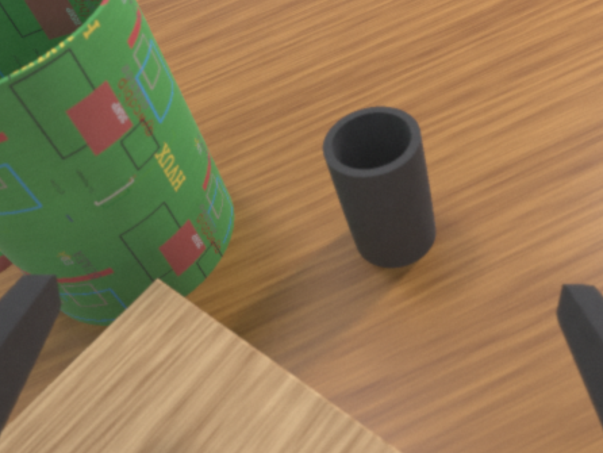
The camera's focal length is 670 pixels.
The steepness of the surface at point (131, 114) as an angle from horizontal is 90 degrees.
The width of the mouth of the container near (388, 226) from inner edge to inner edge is 2.5 cm.
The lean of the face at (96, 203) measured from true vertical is 1 degree.
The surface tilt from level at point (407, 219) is 89 degrees.
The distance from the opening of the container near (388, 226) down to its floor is 4.5 cm.
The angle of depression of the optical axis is 48 degrees.
